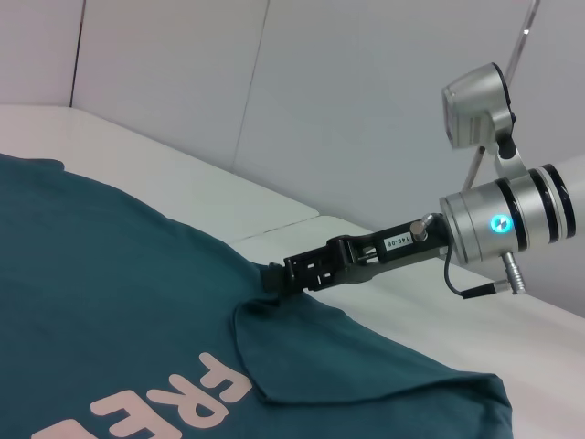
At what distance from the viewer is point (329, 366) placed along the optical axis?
1.488 ft

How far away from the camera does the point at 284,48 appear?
89.7cm

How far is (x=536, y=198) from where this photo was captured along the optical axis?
422 mm

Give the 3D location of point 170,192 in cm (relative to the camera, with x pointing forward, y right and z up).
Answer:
(78.9, -16.4, 4.3)

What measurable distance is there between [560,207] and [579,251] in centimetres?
38.0

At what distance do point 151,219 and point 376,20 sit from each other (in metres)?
0.444

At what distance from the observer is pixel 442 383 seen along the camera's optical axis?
460mm

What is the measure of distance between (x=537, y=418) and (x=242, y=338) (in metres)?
0.253

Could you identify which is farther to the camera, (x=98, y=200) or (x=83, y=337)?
(x=98, y=200)

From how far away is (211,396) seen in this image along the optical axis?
382 millimetres

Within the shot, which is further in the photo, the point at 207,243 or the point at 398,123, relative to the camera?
the point at 398,123

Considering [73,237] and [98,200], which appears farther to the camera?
[98,200]

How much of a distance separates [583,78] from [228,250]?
19.61 inches

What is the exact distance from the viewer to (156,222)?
65.0cm

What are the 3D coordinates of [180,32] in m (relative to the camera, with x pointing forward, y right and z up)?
(0.986, -0.186, 0.335)

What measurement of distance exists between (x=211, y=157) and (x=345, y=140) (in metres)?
0.260

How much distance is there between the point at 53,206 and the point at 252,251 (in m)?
0.227

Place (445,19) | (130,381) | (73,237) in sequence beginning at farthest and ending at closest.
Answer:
(445,19) > (73,237) > (130,381)

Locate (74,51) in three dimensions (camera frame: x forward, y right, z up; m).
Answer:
(1.084, -0.409, 0.331)

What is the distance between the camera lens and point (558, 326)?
26.91 inches

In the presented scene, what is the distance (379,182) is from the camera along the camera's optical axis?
33.75 inches

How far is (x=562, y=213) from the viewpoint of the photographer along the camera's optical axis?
0.416 metres

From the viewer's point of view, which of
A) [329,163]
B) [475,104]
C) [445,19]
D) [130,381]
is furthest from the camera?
[329,163]
